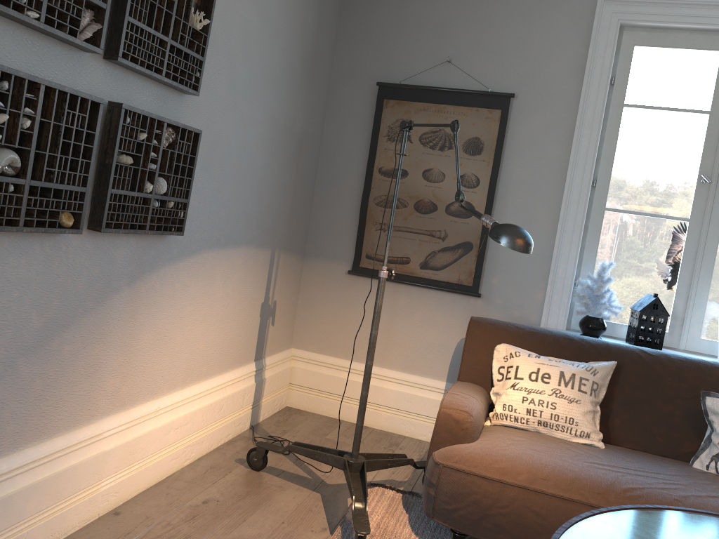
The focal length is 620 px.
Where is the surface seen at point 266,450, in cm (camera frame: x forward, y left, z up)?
(283, 42, -84)

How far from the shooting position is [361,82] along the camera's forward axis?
3.69 metres

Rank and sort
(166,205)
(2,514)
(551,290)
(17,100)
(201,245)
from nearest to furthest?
(17,100)
(2,514)
(166,205)
(201,245)
(551,290)

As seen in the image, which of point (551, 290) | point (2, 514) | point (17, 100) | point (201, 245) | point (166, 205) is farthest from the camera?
point (551, 290)

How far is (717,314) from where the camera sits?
126 inches

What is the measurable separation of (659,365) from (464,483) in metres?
1.09

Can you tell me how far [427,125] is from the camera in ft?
7.92

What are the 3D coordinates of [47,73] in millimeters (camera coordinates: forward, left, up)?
(1750, 877, 540)

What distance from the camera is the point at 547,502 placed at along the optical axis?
2.15 meters

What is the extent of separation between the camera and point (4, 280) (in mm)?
1729

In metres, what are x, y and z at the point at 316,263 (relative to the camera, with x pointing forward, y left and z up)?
(3.80, 0.26, 0.01)

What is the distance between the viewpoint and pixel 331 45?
12.0ft

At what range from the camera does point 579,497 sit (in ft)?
7.00

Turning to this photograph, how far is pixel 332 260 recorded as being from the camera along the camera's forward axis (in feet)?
12.4

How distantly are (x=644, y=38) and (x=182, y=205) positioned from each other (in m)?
2.54

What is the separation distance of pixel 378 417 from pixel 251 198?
1522 millimetres

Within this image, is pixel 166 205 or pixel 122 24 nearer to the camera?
pixel 122 24

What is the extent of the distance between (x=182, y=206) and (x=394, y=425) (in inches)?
75.9

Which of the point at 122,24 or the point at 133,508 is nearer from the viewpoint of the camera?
the point at 122,24

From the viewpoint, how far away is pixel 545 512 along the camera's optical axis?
2.14 metres

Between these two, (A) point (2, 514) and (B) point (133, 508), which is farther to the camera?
(B) point (133, 508)

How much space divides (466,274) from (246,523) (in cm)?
180

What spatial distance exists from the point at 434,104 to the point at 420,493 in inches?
81.6
